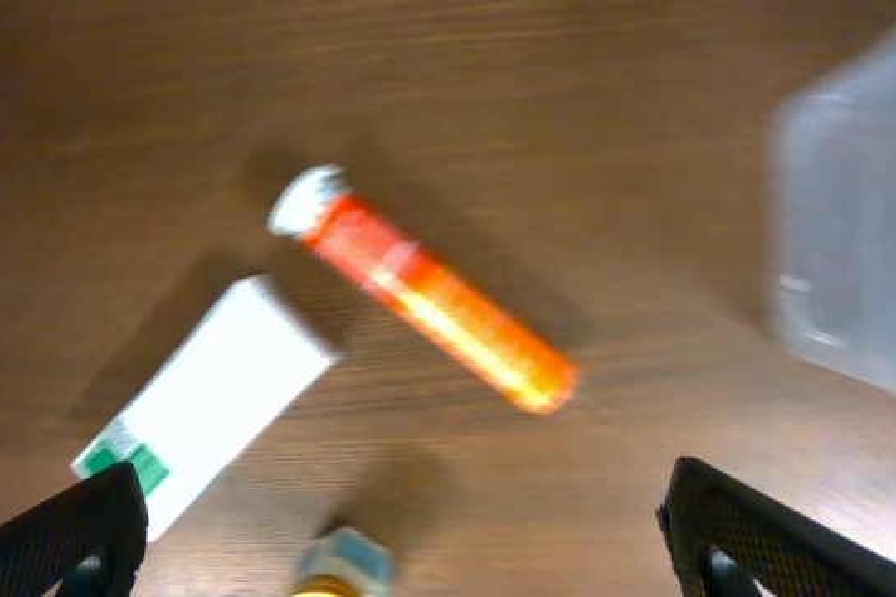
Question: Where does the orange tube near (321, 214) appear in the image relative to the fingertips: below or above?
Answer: above

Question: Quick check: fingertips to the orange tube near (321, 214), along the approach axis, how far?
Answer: 14.8 cm

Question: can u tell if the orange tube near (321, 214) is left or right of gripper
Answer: left

